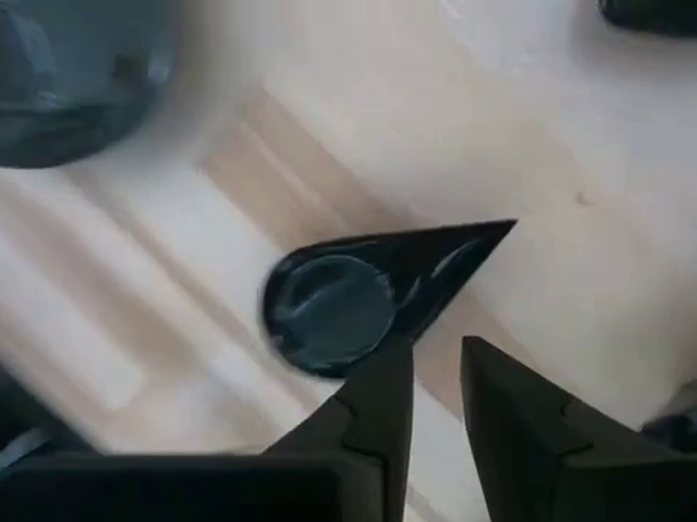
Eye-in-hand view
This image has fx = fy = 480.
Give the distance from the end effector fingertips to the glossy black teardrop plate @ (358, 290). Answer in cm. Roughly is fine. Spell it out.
four centimetres
